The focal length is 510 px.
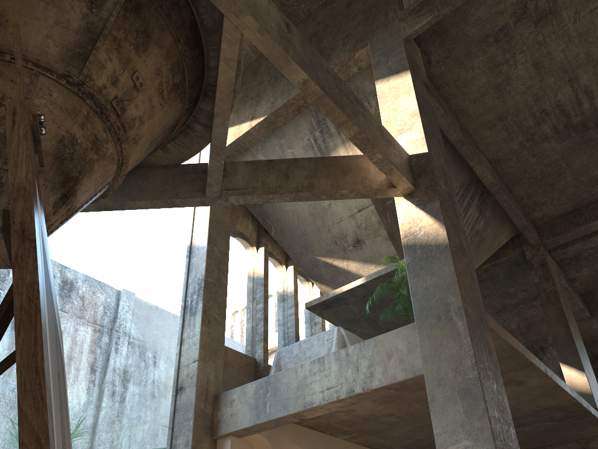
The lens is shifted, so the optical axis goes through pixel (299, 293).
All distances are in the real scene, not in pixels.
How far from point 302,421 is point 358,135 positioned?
535cm

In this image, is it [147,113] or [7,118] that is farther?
[147,113]

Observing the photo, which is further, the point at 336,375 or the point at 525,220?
the point at 525,220

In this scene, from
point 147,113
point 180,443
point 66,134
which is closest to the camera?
point 66,134

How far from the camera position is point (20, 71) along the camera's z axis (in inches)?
42.1

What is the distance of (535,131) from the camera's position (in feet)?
35.5

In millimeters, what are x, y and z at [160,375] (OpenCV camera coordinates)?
(-13812, 8122, 51109)

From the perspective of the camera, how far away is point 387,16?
8864 millimetres

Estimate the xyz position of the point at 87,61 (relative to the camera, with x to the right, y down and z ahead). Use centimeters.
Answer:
(-185, -204, 450)

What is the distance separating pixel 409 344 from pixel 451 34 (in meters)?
5.80

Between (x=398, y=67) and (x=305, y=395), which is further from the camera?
(x=398, y=67)

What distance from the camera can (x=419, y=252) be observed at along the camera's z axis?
21.1 ft

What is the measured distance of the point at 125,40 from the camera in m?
4.75

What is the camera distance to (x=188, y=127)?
21.9ft

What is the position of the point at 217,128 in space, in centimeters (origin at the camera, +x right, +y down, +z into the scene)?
(-94, -190, 589)

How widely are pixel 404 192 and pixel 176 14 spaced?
11.4ft

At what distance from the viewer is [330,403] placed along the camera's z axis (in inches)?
275

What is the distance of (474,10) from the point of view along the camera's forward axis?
336 inches

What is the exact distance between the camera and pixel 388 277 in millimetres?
9579

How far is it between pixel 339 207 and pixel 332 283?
1.58 m

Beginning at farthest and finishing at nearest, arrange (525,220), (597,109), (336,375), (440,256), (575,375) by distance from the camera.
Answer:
1. (525,220)
2. (575,375)
3. (597,109)
4. (336,375)
5. (440,256)

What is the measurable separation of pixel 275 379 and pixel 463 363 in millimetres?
3180

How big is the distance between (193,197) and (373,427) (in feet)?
18.2
